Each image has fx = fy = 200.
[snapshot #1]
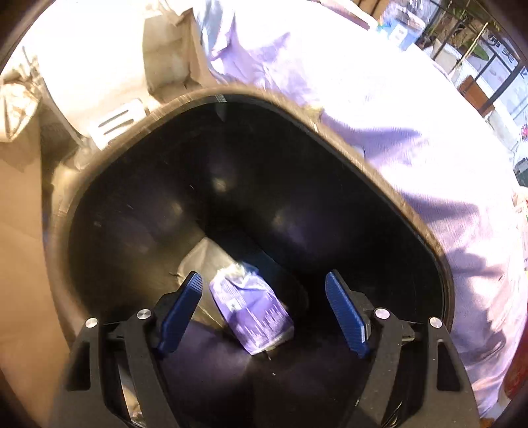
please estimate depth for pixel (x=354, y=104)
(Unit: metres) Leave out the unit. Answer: 0.187
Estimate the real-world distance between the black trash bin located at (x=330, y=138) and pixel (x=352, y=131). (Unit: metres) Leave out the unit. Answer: 0.082
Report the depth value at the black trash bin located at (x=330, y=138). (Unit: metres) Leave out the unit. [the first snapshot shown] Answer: 0.140
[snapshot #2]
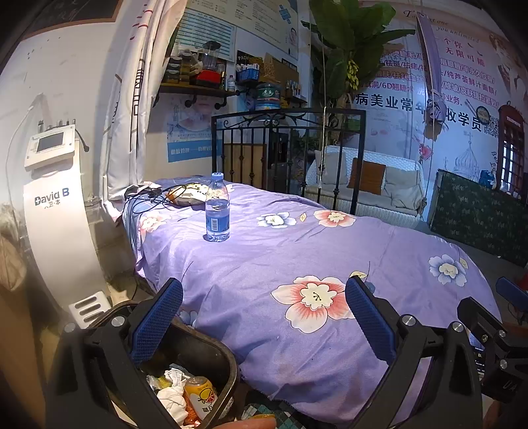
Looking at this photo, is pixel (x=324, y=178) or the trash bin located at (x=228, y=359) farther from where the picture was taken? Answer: pixel (x=324, y=178)
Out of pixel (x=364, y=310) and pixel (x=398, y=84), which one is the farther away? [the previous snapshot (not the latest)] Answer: pixel (x=398, y=84)
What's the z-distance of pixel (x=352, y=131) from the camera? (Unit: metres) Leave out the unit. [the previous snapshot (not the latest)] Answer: 0.196
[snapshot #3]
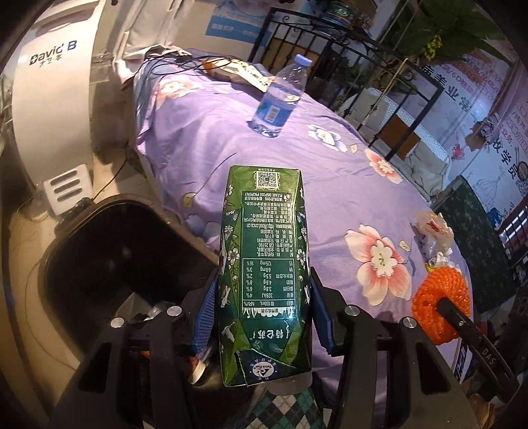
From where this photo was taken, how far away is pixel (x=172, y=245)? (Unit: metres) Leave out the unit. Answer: 0.250
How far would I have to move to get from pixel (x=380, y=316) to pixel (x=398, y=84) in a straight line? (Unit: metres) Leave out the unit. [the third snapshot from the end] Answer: 0.238
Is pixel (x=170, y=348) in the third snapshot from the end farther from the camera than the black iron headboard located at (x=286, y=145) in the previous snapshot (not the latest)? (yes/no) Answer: No.
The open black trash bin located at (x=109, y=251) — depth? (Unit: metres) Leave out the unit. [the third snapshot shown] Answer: 0.255
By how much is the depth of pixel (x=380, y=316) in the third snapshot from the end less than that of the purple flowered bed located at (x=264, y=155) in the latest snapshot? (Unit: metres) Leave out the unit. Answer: 0.257
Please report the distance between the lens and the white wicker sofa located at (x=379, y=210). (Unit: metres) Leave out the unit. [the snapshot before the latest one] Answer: 1.404
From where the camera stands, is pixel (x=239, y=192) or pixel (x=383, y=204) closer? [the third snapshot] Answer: pixel (x=239, y=192)
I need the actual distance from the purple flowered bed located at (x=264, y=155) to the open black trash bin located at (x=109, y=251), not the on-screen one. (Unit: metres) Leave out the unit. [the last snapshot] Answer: 0.303
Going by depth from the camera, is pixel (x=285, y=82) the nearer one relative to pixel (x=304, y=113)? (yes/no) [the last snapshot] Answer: Yes.
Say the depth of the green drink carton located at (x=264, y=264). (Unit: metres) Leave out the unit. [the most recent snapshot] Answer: 0.097
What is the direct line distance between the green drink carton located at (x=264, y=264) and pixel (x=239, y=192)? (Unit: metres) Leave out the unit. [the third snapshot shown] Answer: 0.044
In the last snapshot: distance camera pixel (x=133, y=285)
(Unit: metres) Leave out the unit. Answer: 0.388
